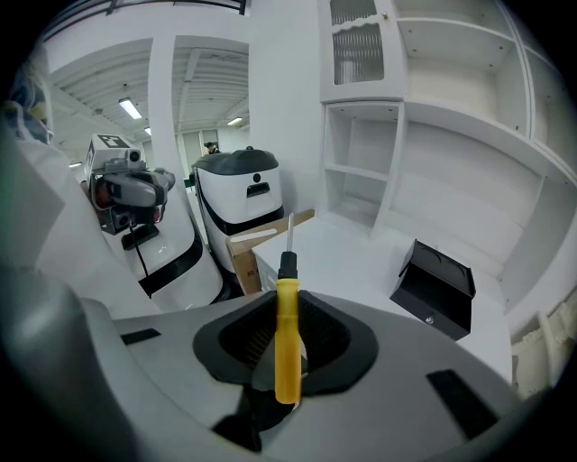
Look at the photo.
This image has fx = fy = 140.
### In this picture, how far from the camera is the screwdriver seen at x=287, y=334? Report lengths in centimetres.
Looks like 10.3 centimeters.

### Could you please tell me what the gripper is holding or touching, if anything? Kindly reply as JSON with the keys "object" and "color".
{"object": "screwdriver", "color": "yellow and black"}

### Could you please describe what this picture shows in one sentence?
A yellow and black screwdriver stands upright in front of the camera, with a white desk and shelves, a black box, and white machines with black parts in the room beyond.

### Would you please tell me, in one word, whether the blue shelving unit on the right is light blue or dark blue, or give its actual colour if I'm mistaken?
White

